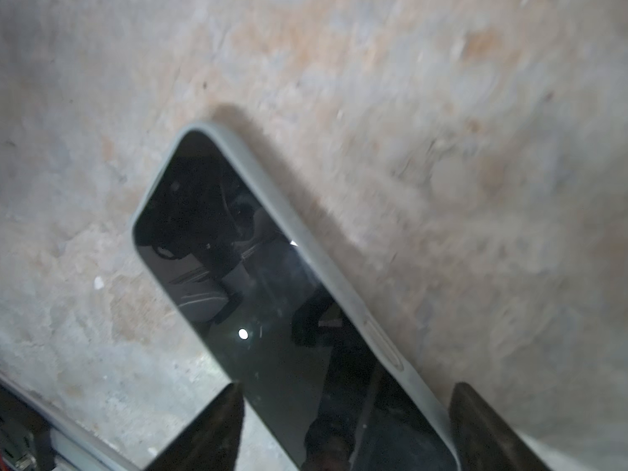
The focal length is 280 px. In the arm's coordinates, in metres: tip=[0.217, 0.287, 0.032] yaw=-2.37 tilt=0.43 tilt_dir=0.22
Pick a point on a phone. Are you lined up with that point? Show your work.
Phone: at (343, 402)
Where the gripper would land: (352, 371)
Gap right in the image ≈ -0.003 m
Gap up in the image ≈ -0.015 m
Image right, in the arm's axes = (cos(yaw), sin(yaw)) = (cos(-2.37), sin(-2.37)) = (-0.717, -0.697)
Image up, in the arm's axes = (-sin(yaw), cos(yaw)) = (0.697, -0.717)
Move = gap right × image right + gap up × image up = -0.003 × (-0.717, -0.697) + (-0.015) × (0.697, -0.717) = (-0.008, 0.013) m
Goal = tip + move = (0.217, 0.287) + (-0.008, 0.013) = (0.209, 0.300) m
Distance to move = √((-0.008)² + 0.013²) = 0.015 m
Lined up (within 0.02 m)? 0.015 < 0.02, so yes
